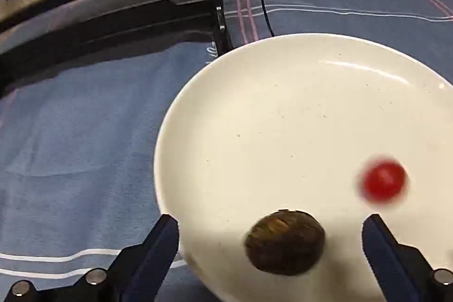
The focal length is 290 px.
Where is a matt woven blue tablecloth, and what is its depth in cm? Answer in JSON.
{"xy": [55, 165], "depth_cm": 20.0}
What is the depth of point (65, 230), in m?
0.165
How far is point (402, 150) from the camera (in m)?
0.210
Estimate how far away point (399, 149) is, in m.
0.211
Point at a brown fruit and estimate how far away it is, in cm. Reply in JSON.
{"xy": [285, 242], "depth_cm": 14.2}
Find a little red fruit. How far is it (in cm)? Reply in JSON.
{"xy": [383, 181], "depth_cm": 16.7}
